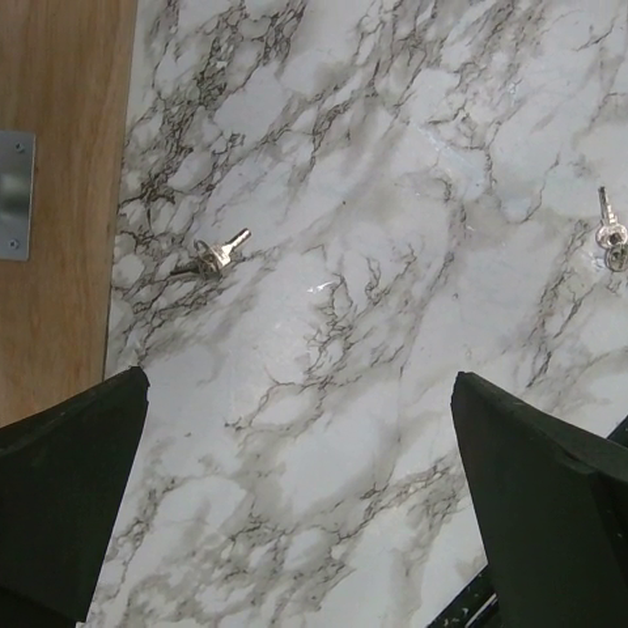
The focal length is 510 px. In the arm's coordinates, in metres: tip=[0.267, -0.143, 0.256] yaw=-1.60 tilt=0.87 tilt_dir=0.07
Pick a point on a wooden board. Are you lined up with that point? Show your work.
Wooden board: pixel (0, 339)
Spot straight below the gripper: (350, 343)
Offset right in the picture ≈ -0.282 m
Offset up in the picture ≈ 0.002 m
Picture right, in the arm's axes = (cos(yaw), sin(yaw)) = (cos(-1.60), sin(-1.60)) = (-0.029, -1.000)
Picture up, in the arm's axes = (-sin(yaw), cos(yaw)) = (1.000, -0.029)
Move = offset right × picture right + offset up × picture up = -0.282 × (-0.029, -1.000) + 0.002 × (1.000, -0.029) = (0.010, 0.282) m
Goal = tip + move = (0.267, -0.143) + (0.010, 0.282) = (0.277, 0.139) m
Distance to move = √(0.010² + 0.282²) = 0.282 m
Lined up (within 0.02 m)? 0.282 ≥ 0.02, so no
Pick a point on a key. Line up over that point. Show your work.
Key: pixel (620, 258)
Spot straight below the gripper: (350, 343)
Offset right in the picture ≈ 0.192 m
Offset up in the picture ≈ 0.061 m
Picture right, in the arm's axes = (cos(yaw), sin(yaw)) = (cos(-1.60), sin(-1.60)) = (-0.029, -1.000)
Picture up, in the arm's axes = (-sin(yaw), cos(yaw)) = (1.000, -0.029)
Move = offset right × picture right + offset up × picture up = 0.192 × (-0.029, -1.000) + 0.061 × (1.000, -0.029) = (0.055, -0.194) m
Goal = tip + move = (0.267, -0.143) + (0.055, -0.194) = (0.322, -0.337) m
Distance to move = √(0.055² + (-0.194)²) = 0.202 m
Lined up before the move (within 0.02 m)? 0.202 ≥ 0.02, so no
